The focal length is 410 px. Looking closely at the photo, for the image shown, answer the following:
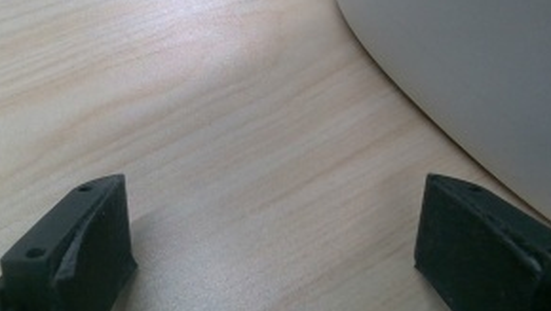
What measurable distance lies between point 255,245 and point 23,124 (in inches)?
3.30

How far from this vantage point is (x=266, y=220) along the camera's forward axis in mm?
119

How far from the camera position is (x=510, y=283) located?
0.072 metres

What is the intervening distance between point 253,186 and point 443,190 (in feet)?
0.175

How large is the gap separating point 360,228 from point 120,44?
0.103 meters

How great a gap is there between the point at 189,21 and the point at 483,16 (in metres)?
0.095

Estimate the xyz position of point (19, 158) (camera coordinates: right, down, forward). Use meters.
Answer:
(-0.079, 0.001, 0.119)

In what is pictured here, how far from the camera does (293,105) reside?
14.0 centimetres

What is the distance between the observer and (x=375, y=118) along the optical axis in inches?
5.54

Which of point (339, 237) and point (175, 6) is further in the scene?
point (175, 6)

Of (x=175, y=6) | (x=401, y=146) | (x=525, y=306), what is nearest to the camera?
(x=525, y=306)

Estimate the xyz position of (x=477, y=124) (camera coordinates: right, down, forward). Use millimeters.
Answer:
(60, -9, 131)

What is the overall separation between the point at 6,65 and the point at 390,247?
0.139 meters

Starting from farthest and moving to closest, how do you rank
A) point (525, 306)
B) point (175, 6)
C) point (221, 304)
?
point (175, 6) > point (221, 304) > point (525, 306)

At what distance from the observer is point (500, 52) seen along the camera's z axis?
0.116m

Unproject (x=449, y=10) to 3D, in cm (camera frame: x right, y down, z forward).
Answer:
(4.8, -4.1, 12.2)

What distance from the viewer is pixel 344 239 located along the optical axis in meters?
0.118

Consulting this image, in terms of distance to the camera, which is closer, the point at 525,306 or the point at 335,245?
the point at 525,306

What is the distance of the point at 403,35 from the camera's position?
0.452ft

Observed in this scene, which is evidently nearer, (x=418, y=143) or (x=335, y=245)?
(x=335, y=245)

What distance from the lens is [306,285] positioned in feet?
0.363

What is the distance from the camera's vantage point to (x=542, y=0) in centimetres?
10.3

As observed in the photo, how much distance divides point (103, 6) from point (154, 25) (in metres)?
0.023
